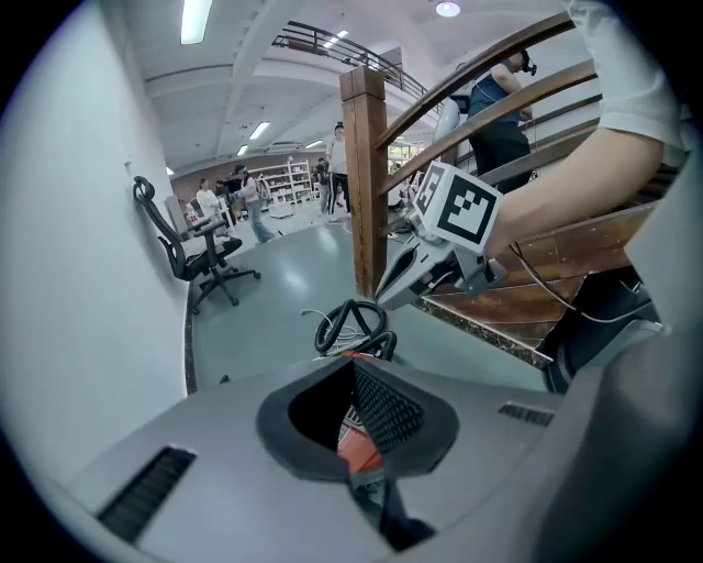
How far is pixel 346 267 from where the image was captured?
156.7 centimetres

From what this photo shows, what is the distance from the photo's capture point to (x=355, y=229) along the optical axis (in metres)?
0.934

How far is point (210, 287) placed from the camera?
3.942ft

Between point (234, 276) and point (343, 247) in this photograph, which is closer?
point (234, 276)

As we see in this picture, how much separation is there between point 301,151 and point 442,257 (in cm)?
732.3

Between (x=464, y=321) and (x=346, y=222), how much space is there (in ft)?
8.290

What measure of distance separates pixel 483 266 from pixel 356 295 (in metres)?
1.078

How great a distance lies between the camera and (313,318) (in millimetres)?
1053

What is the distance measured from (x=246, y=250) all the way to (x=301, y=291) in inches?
63.40

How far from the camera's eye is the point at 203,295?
3.791 feet

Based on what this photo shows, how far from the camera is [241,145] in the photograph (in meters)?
3.676

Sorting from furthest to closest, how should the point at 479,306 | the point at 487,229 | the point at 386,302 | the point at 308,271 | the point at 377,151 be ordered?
the point at 308,271, the point at 479,306, the point at 377,151, the point at 386,302, the point at 487,229

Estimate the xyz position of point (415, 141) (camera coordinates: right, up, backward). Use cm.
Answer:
(203.8, 437.0, -417.0)

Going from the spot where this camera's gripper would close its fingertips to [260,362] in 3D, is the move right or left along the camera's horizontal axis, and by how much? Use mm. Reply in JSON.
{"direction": "left", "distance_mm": 506}

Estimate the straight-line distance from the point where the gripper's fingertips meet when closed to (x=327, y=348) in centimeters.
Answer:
63.9

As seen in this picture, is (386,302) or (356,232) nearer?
(386,302)

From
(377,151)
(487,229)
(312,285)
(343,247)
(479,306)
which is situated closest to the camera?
(487,229)

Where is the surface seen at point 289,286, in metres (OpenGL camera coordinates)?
(-0.535, -0.064, -1.380)

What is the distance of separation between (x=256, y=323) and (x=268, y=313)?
112mm

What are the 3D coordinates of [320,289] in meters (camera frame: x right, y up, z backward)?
(-0.249, -0.086, -1.305)

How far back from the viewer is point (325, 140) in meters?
4.961

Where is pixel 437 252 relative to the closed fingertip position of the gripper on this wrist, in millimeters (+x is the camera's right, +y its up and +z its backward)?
(85, 82, -56)

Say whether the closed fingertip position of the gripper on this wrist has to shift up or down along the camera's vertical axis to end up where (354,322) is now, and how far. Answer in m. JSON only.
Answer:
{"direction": "down", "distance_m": 0.214}

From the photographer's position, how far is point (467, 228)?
0.133 m

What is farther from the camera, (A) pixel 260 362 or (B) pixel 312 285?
(B) pixel 312 285

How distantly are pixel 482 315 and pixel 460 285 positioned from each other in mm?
790

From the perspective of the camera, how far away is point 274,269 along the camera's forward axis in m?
1.645
